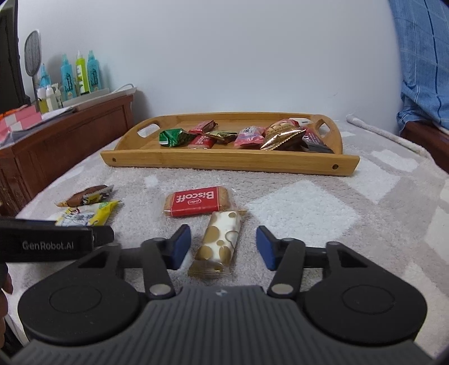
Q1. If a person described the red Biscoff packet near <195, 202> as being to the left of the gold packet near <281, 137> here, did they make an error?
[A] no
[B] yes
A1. A

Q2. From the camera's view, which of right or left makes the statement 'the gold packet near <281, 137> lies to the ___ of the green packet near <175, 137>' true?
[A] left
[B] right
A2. B

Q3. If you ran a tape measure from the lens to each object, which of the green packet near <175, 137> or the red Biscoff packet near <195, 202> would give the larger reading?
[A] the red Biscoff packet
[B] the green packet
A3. B

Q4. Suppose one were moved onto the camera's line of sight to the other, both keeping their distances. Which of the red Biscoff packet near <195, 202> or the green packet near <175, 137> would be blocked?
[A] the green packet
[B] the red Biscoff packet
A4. A

